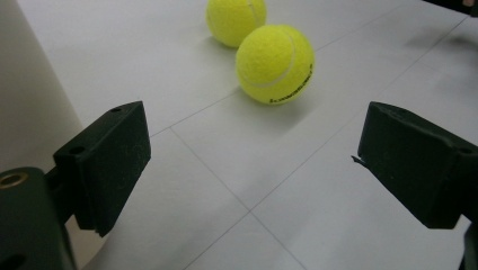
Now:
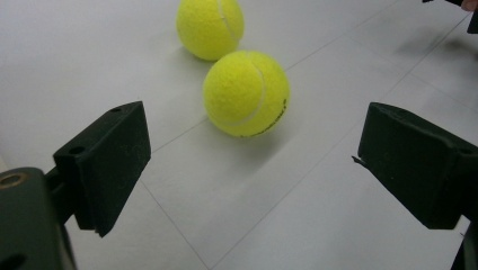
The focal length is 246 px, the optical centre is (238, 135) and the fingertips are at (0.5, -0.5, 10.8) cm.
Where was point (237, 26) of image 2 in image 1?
[261, 13]
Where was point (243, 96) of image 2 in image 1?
[276, 57]
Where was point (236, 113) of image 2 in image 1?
[269, 73]
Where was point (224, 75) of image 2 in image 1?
[259, 41]
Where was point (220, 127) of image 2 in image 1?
[250, 94]
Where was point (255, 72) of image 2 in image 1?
[286, 37]
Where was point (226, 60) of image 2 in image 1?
[258, 30]
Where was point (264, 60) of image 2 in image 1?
[292, 29]
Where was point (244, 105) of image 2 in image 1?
[276, 65]
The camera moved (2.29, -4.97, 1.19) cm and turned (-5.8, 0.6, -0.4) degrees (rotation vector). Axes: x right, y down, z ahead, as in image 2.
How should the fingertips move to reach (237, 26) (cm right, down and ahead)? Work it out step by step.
Match in image 1: (261, 13)
Lens distortion: small
With the camera's turn undone = (261, 13) rotated by (5.8, -0.6, 0.4) degrees = (261, -19)
Shift in y = -19 − 26 = -45 px
Pixels from centre = -19 − 135 = -154 px
Depth = (focal length × move down − pixels from centre × move ahead) / shift = (246 × (-4.97) − (-154) × 1.19) / (-45) = (-1222.62 − (-183.26)) / (-45) = -1039.36 / (-45) = 23.1 cm
Right of the camera = (x − centre x) × depth / focal length = (237 − 238) × 23.1 / 246 = -0.1 cm
Down from the camera = (y − centre y) × depth / focal length = (26 − 135) × 23.1 / 246 = -10.2 cm
Offset = (right, down, depth) − fingertips = (-0.1, -10.2, 23.1) − (0.5, -0.5, 10.8) = (-0.6, -9.7, 12.3) cm
If I closed now, would that point be between the fingertips? no
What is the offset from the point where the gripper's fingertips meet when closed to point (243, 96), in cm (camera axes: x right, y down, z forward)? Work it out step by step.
Match in image 1: (276, 57)
Lens distortion: small
With the camera's turn undone = (276, 57) rotated by (5.8, -0.6, 0.4) degrees = (275, 29)
Shift in y = 29 − 96 = -67 px
Pixels from centre = 29 − 135 = -106 px
Depth = (focal length × move down − pixels from centre × move ahead) / shift = (246 × (-4.97) − (-106) × 1.19) / (-67) = (-1222.62 − (-126.14)) / (-67) = -1096.48 / (-67) = 16.4 cm
Right of the camera = (x − centre x) × depth / focal length = (243 − 238) × 16.4 / 246 = 0.3 cm
Down from the camera = (y − centre y) × depth / focal length = (96 − 135) × 16.4 / 246 = -2.6 cm
Offset = (right, down, depth) − fingertips = (0.3, -2.6, 16.4) − (0.5, -0.5, 10.8) = (-0.2, -2.1, 5.6) cm
If I closed now, would that point be between the fingertips? no
